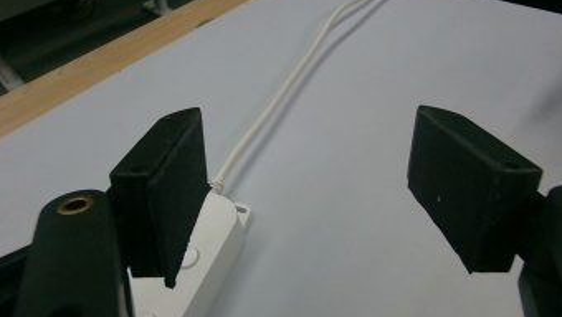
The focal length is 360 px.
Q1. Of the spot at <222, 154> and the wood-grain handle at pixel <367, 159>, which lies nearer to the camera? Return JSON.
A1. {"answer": null}

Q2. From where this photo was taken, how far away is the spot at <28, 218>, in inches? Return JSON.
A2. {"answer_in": 10.6}

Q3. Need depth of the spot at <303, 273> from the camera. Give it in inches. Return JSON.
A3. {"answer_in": 9.3}

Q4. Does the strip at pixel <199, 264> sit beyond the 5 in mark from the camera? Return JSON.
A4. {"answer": true}

